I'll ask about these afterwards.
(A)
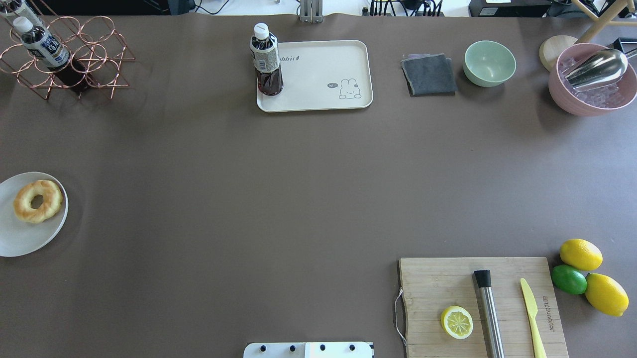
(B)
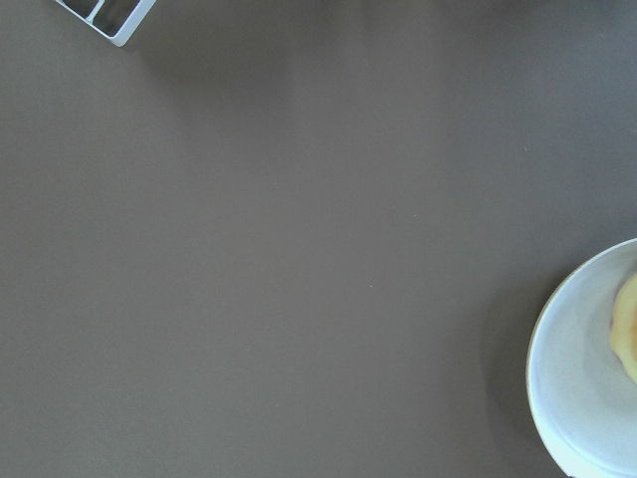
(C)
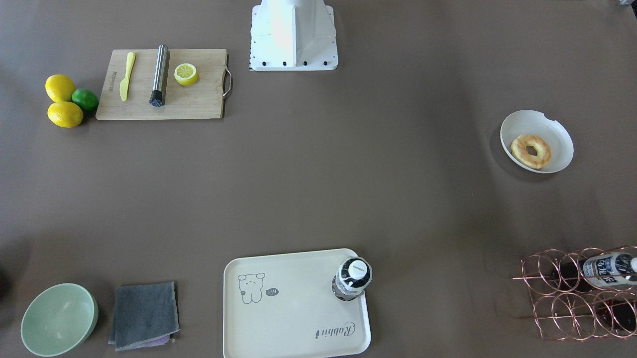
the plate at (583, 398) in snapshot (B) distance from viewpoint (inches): 13.5
